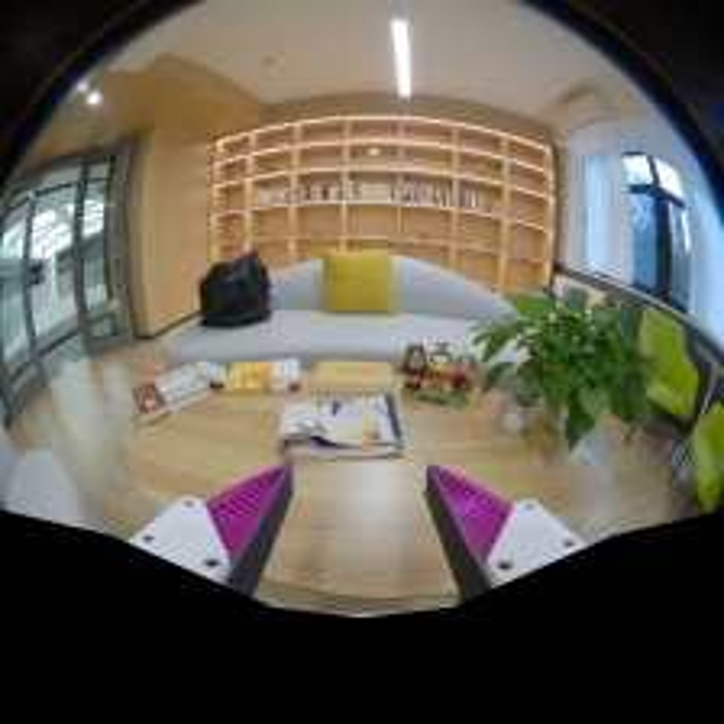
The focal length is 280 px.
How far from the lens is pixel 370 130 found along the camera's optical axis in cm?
220.6

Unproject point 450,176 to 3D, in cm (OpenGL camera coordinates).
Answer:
(87.4, 182.6, -225.4)

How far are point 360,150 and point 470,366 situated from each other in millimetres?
2783

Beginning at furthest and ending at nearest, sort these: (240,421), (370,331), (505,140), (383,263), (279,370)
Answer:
(505,140), (383,263), (370,331), (279,370), (240,421)

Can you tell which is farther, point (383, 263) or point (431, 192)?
point (431, 192)

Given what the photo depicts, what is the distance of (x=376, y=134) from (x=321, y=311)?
222.0 centimetres

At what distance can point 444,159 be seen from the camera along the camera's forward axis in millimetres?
2298

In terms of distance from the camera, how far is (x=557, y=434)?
55.1 centimetres

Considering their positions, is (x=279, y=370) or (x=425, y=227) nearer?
(x=279, y=370)

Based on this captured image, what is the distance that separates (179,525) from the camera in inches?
2.83

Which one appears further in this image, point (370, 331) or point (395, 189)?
point (395, 189)

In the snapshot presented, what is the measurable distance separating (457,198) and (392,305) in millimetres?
1742

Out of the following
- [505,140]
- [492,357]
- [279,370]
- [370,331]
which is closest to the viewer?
[492,357]

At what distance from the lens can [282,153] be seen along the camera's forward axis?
7.590 ft

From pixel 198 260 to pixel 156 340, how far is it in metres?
1.03

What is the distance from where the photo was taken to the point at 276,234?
9.367ft

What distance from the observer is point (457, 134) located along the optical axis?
201.9cm

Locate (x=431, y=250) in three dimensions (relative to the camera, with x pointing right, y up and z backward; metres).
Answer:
(0.739, 1.183, -2.809)

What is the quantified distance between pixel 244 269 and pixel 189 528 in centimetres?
134.0

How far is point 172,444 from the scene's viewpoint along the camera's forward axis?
0.47 metres

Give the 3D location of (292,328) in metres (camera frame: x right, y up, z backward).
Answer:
(-0.327, 0.154, -1.294)

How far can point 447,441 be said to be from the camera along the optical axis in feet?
1.80

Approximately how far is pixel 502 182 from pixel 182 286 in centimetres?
346.5
